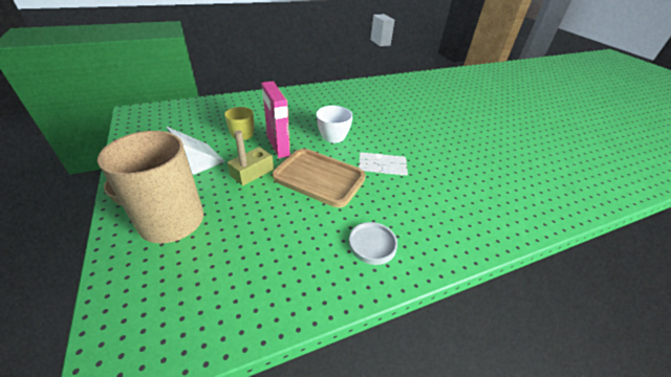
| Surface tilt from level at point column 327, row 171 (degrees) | 0 |
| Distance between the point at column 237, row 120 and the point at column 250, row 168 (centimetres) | 12 |
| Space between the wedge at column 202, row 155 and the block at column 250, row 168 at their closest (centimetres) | 4 |
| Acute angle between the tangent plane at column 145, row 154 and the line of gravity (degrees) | 0 |
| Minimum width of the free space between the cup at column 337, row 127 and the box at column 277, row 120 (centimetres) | 7 |
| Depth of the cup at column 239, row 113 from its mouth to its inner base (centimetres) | 4 |
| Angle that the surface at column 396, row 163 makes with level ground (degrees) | 0 |
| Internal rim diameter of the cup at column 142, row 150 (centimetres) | 8 |
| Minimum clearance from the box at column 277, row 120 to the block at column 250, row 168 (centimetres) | 3 |
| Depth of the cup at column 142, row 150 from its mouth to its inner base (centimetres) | 12 |
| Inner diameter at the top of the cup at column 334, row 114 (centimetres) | 7 |
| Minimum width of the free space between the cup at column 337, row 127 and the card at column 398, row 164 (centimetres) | 5 |
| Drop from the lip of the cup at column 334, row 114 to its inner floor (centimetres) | 4 |
